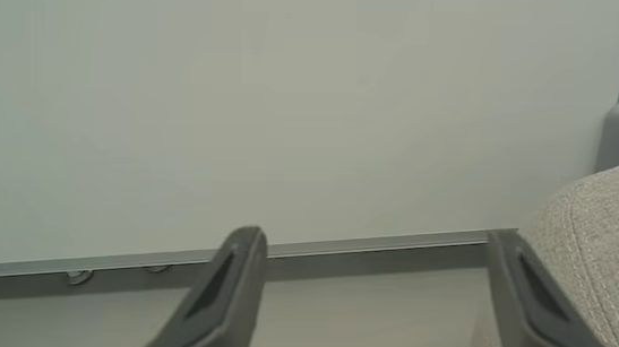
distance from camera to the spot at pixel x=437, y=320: 623 millimeters
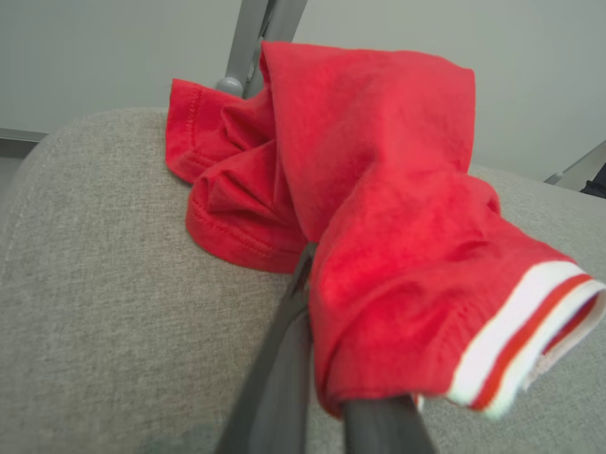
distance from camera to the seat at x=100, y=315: 126 millimeters
